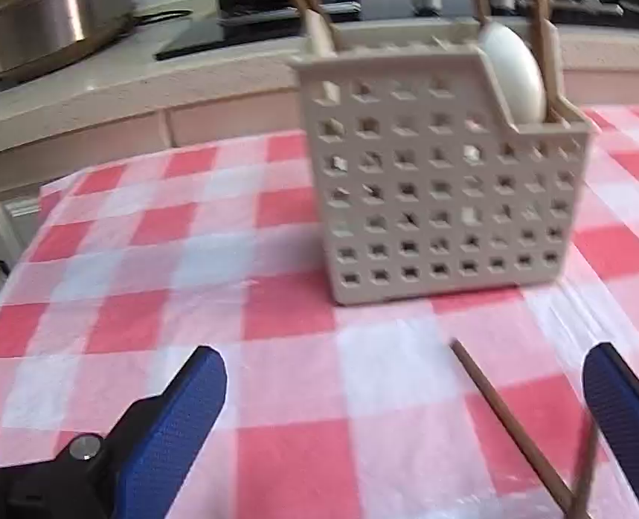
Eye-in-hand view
What distance separates the spot at column 423, row 228 from the camera?
The spot at column 423, row 228 is at a depth of 23.5 cm.
Which is further off, the spot at column 340, row 213 or the spot at column 349, row 317?
Of the pair the spot at column 340, row 213 and the spot at column 349, row 317, the one farther out is the spot at column 349, row 317.
Check whether the distance from the camera to the spot at column 448, row 425 exceeds 50 cm. Answer yes or no.
no
Depth estimate for the spot at column 280, row 163, please.
The scene depth at the spot at column 280, row 163 is 44.2 cm.
The spot at column 59, row 24 is how far from the camera?
The distance from the camera to the spot at column 59, row 24 is 58.8 cm.
From this vantage point, how far off is the spot at column 472, row 372?
The spot at column 472, row 372 appears at a camera distance of 22.0 cm.
Kindly provide the distance between the spot at column 472, row 372 and the spot at column 340, row 213.
Going straight from the spot at column 472, row 372 to the spot at column 340, row 213 covers 10.6 cm.
